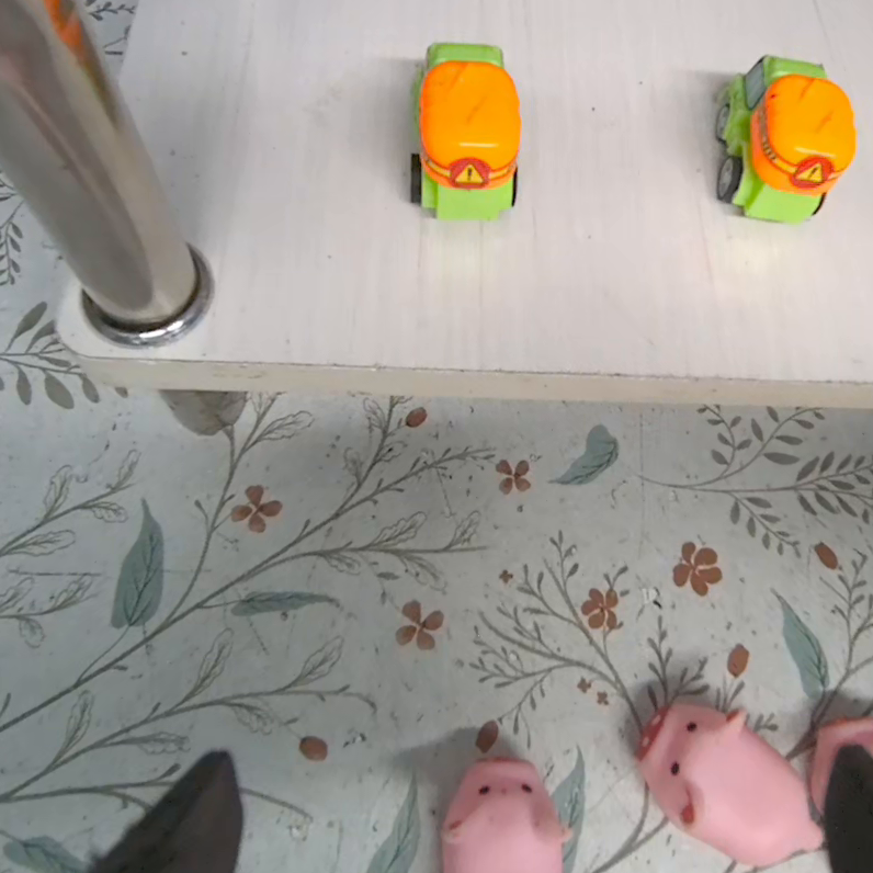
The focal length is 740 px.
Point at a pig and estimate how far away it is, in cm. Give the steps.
Pixel: (724, 788)
Edge pixels: (681, 830), (774, 749)
Size in pixels = √((774 − 681)² + (830 − 749)²) = 123 px
Actual size ≈ 3.3 cm
Depth = focal length × actual size / size in pixels = 740 × 3.3 / 123 = 19.9 cm
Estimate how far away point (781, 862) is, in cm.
21.6
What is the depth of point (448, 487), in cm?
24.7
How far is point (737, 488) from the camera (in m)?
0.264
